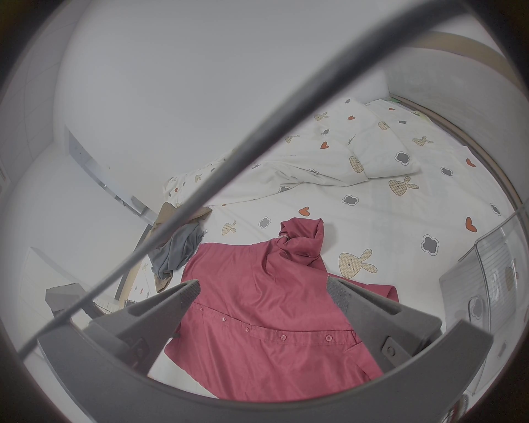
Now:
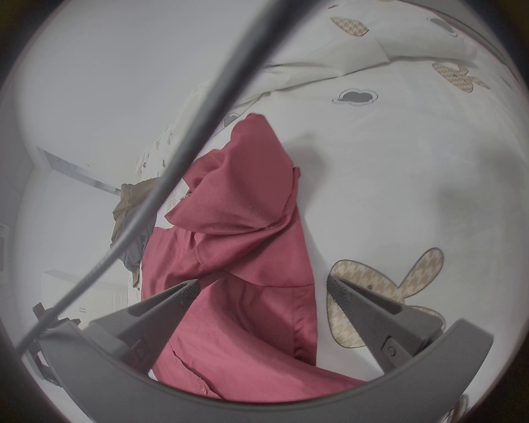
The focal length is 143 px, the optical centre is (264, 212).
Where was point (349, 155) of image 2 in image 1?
[345, 223]
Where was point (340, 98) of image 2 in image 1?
[344, 199]
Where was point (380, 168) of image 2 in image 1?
[354, 228]
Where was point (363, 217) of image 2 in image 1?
[348, 242]
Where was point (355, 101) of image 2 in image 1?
[350, 203]
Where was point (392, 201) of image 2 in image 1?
[356, 237]
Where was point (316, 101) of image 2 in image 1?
[334, 198]
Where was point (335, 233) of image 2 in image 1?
[340, 246]
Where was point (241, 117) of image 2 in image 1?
[292, 191]
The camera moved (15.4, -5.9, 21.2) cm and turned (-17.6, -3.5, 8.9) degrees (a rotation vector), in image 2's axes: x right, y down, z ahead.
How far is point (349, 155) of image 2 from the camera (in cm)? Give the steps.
Same point in image 1: (345, 223)
Lens distortion: too large to triangulate
Depth: about 10.0 cm
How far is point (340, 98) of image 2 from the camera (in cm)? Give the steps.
Same point in image 1: (344, 199)
Lens distortion: too large to triangulate
Depth: about 11.7 cm
